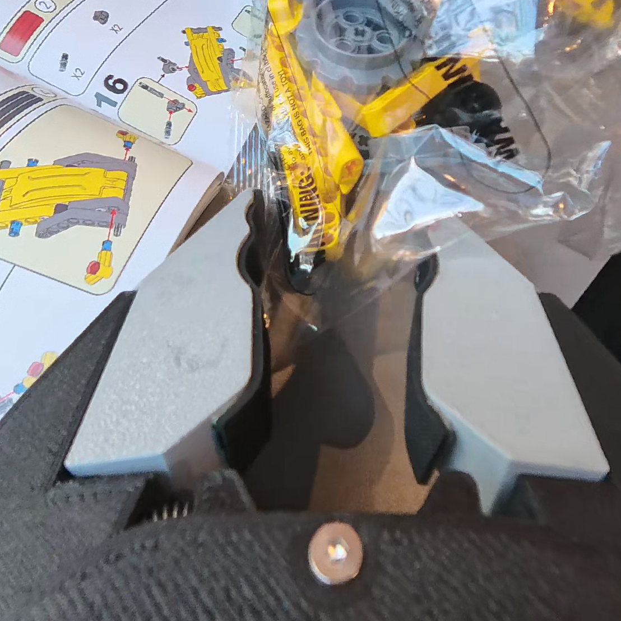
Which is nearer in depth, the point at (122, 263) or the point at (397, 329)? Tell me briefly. Looks like the point at (122, 263).
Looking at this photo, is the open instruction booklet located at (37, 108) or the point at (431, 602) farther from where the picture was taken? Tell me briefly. My answer is the open instruction booklet located at (37, 108).
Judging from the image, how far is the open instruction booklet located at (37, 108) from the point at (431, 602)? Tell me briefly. Estimated: 143 millimetres.
